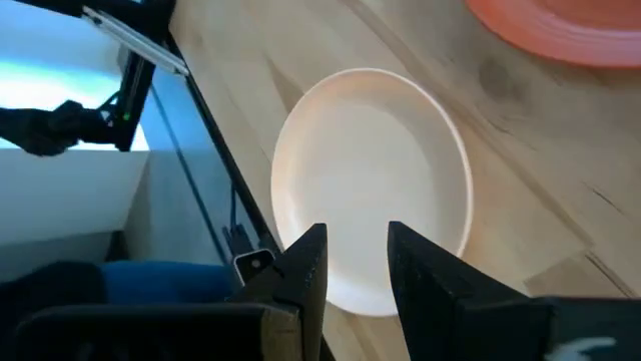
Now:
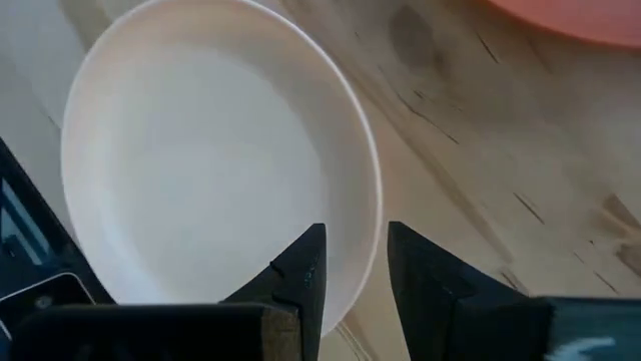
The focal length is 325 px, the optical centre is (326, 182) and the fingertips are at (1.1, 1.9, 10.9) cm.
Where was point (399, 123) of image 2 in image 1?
[489, 139]
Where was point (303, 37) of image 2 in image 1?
[417, 89]
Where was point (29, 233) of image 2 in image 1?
[247, 224]
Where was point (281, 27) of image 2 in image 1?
[404, 84]
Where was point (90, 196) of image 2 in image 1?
[285, 200]
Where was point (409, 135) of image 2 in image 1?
[497, 147]
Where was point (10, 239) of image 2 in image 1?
[239, 225]
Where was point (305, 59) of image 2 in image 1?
[420, 103]
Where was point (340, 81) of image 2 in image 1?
[442, 117]
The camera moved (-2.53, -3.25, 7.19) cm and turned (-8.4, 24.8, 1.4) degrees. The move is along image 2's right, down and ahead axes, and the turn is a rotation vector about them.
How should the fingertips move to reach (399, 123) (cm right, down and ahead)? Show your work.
Same point in image 1: (489, 139)
Lens distortion: small
Without the rotation = (489, 139) rotated by (8.4, -24.8, -1.4) degrees = (337, 94)
Parallax in x = 337 − 399 = -62 px
Pixels from centre = 337 − 326 = 11 px
Depth = (focal length × move right − pixels from centre × move ahead) ÷ parallax = (325 × (-2.53) − 11 × 7.19) ÷ (-62) = (-822.25 − 79.09) ÷ (-62) = -901.34 ÷ (-62) = 14.5 cm
Right of the camera = (x − centre x) × depth ÷ focal length = (399 − 326) × 14.5 ÷ 325 = 3.3 cm
Down from the camera = (y − centre y) × depth ÷ focal length = (123 − 182) × 14.5 ÷ 325 = -2.6 cm
From the fingertips = (right, down, depth) − fingertips = (3.3, -2.6, 14.5) − (1.1, 1.9, 10.9) = (2.2, -4.5, 3.6) cm
Between the fingers? no
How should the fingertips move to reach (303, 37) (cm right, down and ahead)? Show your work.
Same point in image 1: (417, 89)
Lens distortion: small
Without the rotation = (417, 89) rotated by (8.4, -24.8, -1.4) degrees = (271, 37)
Parallax in x = 271 − 303 = -32 px
Pixels from centre = 271 − 326 = -55 px
Depth = (focal length × move right − pixels from centre × move ahead) ÷ parallax = (325 × (-2.53) − (-55) × 7.19) ÷ (-32) = (-822.25 − (-395.45)) ÷ (-32) = -426.8 ÷ (-32) = 13.3 cm
Right of the camera = (x − centre x) × depth ÷ focal length = (303 − 326) × 13.3 ÷ 325 = -0.9 cm
Down from the camera = (y − centre y) × depth ÷ focal length = (37 − 182) × 13.3 ÷ 325 = -5.9 cm
From the fingertips = (right, down, depth) − fingertips = (-0.9, -5.9, 13.3) − (1.1, 1.9, 10.9) = (-2.0, -7.8, 2.4) cm
Between the fingers? no
